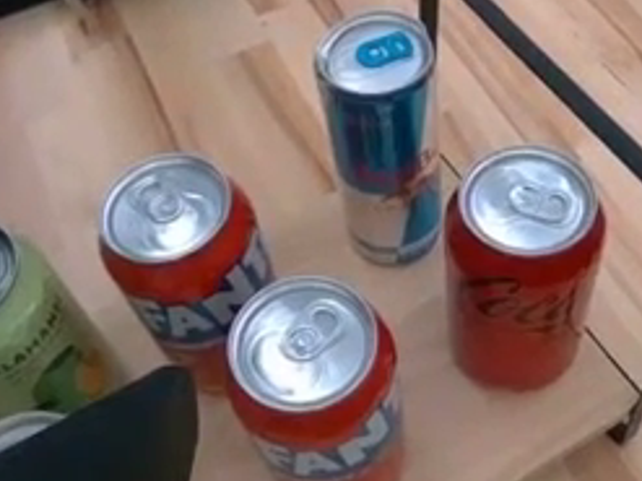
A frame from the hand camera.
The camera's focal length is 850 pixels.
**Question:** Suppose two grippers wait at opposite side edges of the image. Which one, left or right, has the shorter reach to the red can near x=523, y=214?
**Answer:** right

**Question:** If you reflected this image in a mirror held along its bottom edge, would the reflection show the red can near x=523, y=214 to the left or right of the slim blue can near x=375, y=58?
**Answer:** right

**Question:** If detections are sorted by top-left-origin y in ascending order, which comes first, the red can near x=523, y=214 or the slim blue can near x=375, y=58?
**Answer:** the slim blue can

